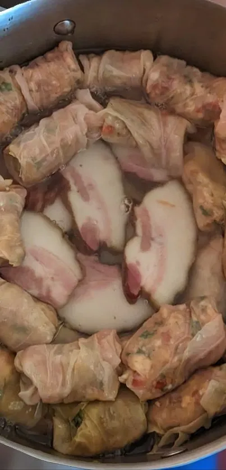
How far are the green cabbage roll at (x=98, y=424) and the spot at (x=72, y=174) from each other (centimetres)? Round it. 22 cm
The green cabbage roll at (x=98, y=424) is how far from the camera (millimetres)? 592 mm
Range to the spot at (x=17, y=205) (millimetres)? 651 mm
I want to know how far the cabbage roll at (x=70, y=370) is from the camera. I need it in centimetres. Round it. 61 cm
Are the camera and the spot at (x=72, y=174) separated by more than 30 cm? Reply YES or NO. YES
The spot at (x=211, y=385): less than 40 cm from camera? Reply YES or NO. NO
